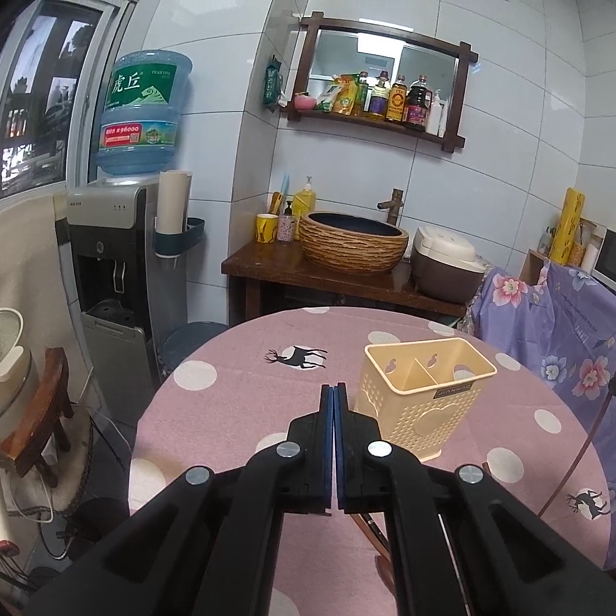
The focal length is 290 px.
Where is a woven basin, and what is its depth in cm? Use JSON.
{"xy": [341, 242], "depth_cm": 83.9}
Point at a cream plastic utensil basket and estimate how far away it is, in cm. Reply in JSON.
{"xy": [415, 394], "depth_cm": 23.8}
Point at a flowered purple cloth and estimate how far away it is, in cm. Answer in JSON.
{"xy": [565, 328], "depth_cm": 86.2}
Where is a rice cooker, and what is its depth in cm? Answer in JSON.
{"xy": [447, 268], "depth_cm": 78.6}
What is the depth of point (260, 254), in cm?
96.7
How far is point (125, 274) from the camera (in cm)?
66.0
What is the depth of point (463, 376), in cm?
32.6
